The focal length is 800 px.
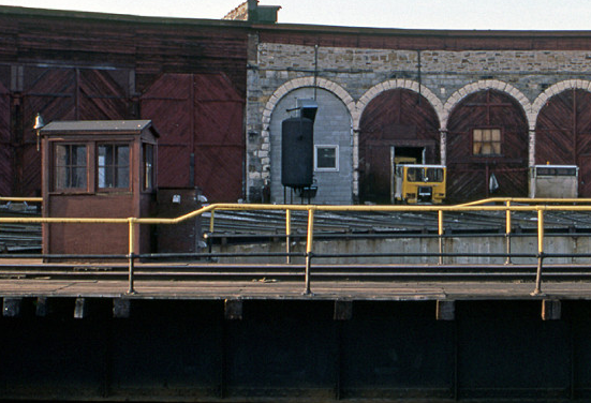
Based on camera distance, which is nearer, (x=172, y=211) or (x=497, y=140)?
(x=172, y=211)

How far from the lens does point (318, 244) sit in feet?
52.3

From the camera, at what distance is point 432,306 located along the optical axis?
966cm

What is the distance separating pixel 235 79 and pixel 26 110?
6.49 metres

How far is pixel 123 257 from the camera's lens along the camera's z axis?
9959 millimetres

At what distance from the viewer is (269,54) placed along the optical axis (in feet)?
87.0

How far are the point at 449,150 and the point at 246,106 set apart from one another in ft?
23.4

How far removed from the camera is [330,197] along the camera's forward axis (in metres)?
26.9

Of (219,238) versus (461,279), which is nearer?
(461,279)

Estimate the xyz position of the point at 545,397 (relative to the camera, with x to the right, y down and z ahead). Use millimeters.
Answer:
(3058, 2392, 9717)

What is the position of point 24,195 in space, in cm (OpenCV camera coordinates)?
(-810, -21, 2469)

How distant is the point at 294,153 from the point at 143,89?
5.95m

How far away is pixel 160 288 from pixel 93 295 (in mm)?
828

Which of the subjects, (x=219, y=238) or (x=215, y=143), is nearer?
(x=219, y=238)

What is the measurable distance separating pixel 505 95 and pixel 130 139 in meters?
18.5

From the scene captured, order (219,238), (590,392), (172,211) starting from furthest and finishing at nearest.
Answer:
(219,238)
(172,211)
(590,392)

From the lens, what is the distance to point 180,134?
1029 inches

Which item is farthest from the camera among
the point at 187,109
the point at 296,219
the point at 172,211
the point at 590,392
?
the point at 187,109

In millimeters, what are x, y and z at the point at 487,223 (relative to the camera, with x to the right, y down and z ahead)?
(4735, 543, 19462)

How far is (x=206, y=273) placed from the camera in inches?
407

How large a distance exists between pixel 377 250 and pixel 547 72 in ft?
44.7

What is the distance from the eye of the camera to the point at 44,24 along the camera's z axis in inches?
972

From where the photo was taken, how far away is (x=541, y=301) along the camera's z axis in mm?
9220
